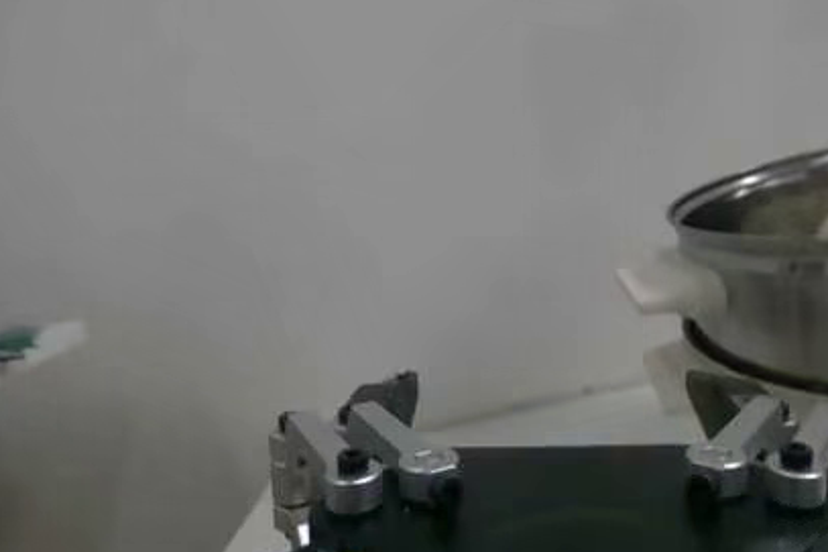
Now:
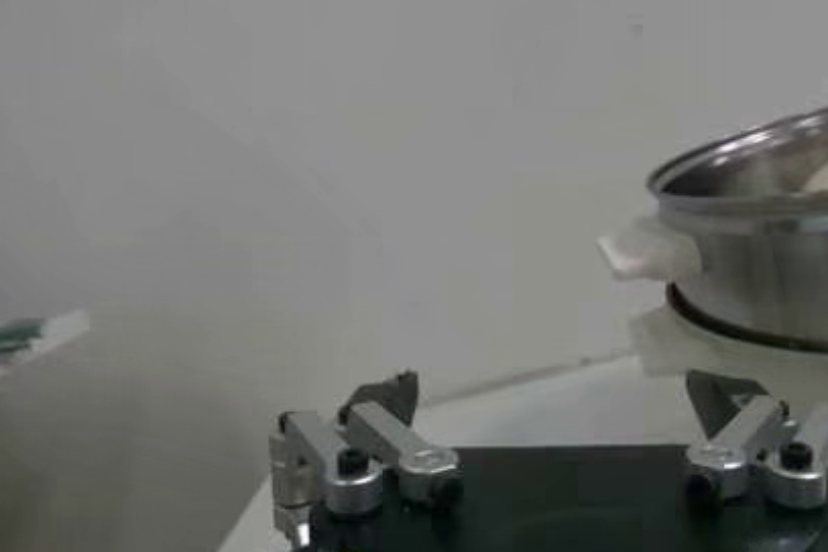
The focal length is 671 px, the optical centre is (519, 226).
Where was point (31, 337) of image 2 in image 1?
[26, 347]
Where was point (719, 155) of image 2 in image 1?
[740, 188]
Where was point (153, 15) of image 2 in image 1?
[170, 25]
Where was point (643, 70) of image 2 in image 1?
[659, 99]
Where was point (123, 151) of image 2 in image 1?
[132, 160]
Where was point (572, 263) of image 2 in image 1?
[580, 290]
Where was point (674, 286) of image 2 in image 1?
[692, 321]
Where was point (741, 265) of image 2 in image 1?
[764, 305]
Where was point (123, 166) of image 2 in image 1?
[131, 174]
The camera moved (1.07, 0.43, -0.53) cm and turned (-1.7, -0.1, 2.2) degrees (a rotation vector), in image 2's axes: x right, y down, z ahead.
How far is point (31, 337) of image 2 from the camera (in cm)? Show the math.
Same point in image 1: (26, 347)
Lens distortion: small
Corrected for the turn = (26, 347) rotated by (1.7, 0.1, -2.2) degrees = (35, 345)
Disparity in y = 345 − 337 = 8 px, too small to triangulate
Depth by eye ≈ 54.8 cm
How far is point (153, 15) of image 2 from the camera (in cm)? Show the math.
Same point in image 1: (170, 25)
Lens distortion: small
Corrected for the turn = (170, 25) rotated by (1.7, 0.1, -2.2) degrees = (160, 17)
Disparity in x = 160 − 153 = 7 px, too small to triangulate
Depth by eye ≈ 65.5 cm
